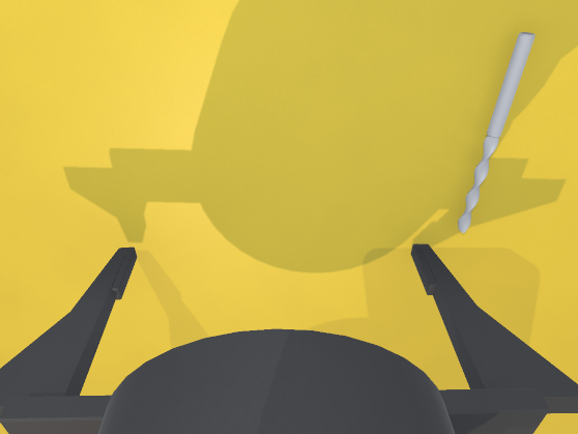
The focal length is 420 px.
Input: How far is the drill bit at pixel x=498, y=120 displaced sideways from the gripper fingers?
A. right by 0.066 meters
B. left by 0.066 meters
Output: A. right by 0.066 meters
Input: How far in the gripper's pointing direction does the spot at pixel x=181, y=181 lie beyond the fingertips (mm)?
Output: 5 millimeters
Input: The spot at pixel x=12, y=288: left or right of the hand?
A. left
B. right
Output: A. left
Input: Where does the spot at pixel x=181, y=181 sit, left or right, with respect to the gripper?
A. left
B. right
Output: A. left
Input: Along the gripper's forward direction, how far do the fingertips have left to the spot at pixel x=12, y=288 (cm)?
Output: 0.7 centimeters
